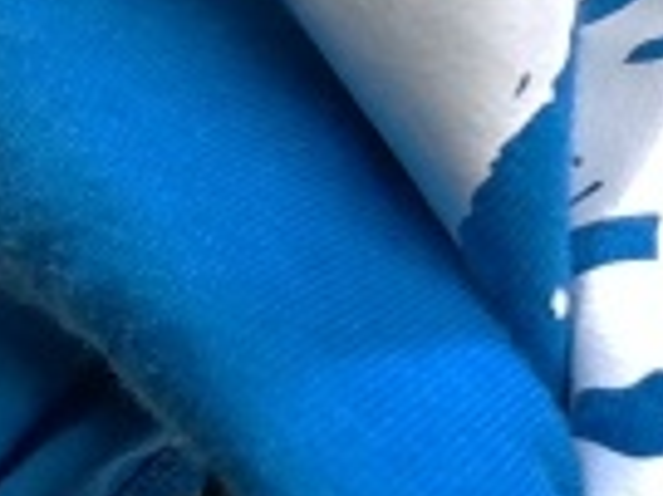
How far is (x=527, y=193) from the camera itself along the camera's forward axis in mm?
71

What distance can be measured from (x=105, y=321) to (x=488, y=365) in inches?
1.01

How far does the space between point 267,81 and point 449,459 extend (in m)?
0.03

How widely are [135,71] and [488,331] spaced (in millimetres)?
30

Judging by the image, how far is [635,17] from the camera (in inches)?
3.10

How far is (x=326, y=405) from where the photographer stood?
6.7 centimetres

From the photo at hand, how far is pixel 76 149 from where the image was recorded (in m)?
0.07

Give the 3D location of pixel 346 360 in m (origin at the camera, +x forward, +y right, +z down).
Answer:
(0.068, 0.001, 0.007)

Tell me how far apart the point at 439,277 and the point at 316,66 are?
17 mm

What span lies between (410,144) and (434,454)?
0.82 inches

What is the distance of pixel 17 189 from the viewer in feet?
0.24

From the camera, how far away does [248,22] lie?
7.6 centimetres

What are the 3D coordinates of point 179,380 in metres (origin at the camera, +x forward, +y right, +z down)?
(0.070, -0.010, 0.009)

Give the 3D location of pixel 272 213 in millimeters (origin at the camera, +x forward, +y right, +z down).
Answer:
(71, -4, -2)

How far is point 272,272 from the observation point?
0.07 metres

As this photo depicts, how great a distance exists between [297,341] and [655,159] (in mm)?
29

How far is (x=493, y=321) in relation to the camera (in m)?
0.07

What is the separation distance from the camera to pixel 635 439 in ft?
0.24
